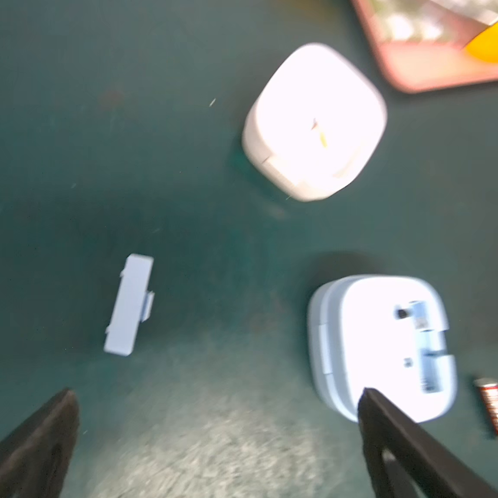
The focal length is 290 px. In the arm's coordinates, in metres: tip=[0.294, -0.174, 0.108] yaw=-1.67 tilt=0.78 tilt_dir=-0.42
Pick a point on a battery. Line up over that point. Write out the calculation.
Battery: at (489, 388)
Spot straight below the gripper: (174, 372)
Gap right in the picture: about 0.265 m
Gap up in the picture: about -0.021 m
Picture right, in the arm's axes = (cos(yaw), sin(yaw)) = (cos(-1.67), sin(-1.67)) = (-0.099, -0.995)
Picture up, in the arm's axes = (-sin(yaw), cos(yaw)) = (0.995, -0.099)
Move = gap right * picture right + gap up * picture up = 0.265 * (-0.099, -0.995) + (-0.021) * (0.995, -0.099) = (-0.047, -0.262) m
New position = tip + move = (0.294, -0.174) + (-0.047, -0.262) = (0.247, -0.436) m
Length of the move = sqrt((-0.047)^2 + (-0.262)^2) = 0.266 m
Lined up to begin with (within 0.02 m)? 0.266 >= 0.02, so no
